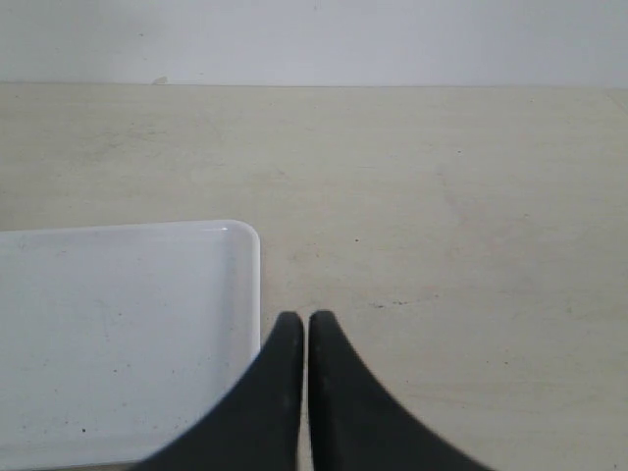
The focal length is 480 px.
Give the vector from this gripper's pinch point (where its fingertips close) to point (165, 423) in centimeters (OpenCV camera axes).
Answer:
(-8.2, 8.6, 15.4)

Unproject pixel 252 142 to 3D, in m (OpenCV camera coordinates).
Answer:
(-0.065, -0.079, 0.533)

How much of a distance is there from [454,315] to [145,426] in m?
0.207

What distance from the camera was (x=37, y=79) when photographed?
0.662 m

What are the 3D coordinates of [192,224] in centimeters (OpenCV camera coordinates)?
(-10.1, 0.9, 41.2)

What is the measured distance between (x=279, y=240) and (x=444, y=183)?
0.175 metres

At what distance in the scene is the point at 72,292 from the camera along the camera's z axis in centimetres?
35.3

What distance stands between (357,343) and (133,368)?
0.464 ft

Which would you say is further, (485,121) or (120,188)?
(485,121)

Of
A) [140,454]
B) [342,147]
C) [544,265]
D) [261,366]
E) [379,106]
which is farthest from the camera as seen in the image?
[379,106]

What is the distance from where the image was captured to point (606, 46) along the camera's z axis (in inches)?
23.69

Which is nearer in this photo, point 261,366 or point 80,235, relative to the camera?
point 261,366

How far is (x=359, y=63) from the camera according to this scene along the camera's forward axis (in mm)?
626

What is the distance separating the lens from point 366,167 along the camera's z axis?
49.0cm

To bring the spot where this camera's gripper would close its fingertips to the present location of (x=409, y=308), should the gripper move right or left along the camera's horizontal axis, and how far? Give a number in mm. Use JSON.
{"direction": "right", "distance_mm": 69}

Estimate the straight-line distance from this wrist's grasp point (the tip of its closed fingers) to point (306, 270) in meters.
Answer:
0.251

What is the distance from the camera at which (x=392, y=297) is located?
13.67 inches

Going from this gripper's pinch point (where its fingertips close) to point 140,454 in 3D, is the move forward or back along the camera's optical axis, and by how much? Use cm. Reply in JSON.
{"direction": "forward", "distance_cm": 13.9}

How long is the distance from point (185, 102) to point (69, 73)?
0.578 ft

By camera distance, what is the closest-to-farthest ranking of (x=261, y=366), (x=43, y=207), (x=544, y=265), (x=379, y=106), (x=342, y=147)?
(x=261, y=366), (x=544, y=265), (x=43, y=207), (x=342, y=147), (x=379, y=106)

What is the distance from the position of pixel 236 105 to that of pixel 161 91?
113 millimetres

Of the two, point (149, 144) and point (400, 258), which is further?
point (149, 144)

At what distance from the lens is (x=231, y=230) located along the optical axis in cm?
40.9

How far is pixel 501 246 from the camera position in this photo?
1.281ft

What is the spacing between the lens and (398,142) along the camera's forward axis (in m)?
0.530

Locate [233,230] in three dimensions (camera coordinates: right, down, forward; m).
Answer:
(-0.067, 0.014, 0.409)

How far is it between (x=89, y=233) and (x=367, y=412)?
1.264 feet
